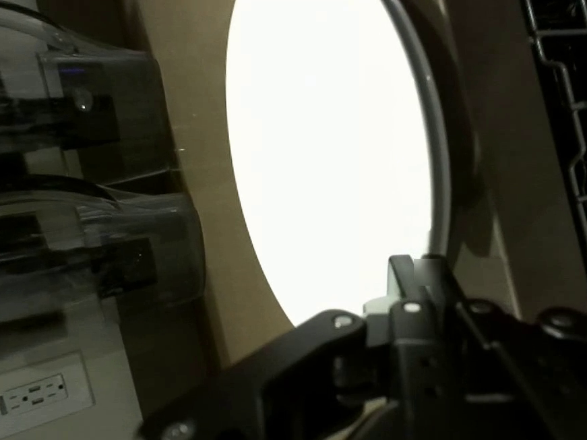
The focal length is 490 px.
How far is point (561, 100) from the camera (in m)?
0.323
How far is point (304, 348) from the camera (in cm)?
11.0
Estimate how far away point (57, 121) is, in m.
0.567
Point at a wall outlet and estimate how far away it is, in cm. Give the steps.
Pixel: (28, 396)
Opposite edges: (26, 367), (43, 423)
Span in pixels = √((43 - 26)² + (423 - 367)²) = 59 px
True span ≈ 7.7 cm
Distance from the camera = focal length · true span / span in pixels = 490 · 7.7 / 59 = 63.9 cm
